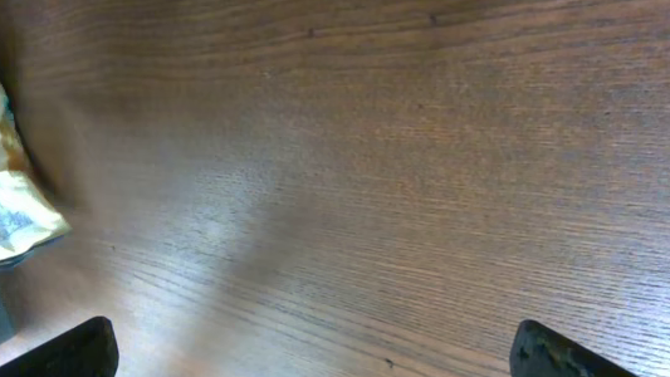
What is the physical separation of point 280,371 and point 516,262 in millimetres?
187

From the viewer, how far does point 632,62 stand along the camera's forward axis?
14.1cm

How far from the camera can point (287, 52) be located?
0.201 metres

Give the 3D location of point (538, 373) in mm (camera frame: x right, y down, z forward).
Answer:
(42, 38, 86)

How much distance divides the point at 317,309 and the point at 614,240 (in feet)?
0.517

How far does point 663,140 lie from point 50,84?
383 millimetres

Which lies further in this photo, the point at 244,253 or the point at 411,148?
the point at 244,253

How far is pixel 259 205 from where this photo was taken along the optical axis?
0.802 ft

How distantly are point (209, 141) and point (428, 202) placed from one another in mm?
137

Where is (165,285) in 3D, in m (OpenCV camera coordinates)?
(-0.139, 0.080, 0.325)

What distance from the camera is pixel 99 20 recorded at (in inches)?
10.20

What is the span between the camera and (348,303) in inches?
9.30

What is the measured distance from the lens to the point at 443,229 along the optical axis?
19.3 centimetres

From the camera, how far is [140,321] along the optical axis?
1.204ft

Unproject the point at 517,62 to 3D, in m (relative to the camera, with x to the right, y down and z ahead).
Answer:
(0.068, -0.047, 0.157)

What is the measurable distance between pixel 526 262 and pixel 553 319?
0.095 feet

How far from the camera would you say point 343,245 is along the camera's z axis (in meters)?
0.224

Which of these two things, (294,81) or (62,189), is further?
(62,189)

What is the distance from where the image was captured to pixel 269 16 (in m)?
0.199

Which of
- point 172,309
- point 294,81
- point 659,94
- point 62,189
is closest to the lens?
point 659,94

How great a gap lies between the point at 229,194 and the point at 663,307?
0.217m

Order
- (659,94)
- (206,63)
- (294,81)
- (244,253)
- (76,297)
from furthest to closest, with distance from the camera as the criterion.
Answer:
1. (76,297)
2. (244,253)
3. (206,63)
4. (294,81)
5. (659,94)

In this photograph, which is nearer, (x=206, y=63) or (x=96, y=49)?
(x=206, y=63)
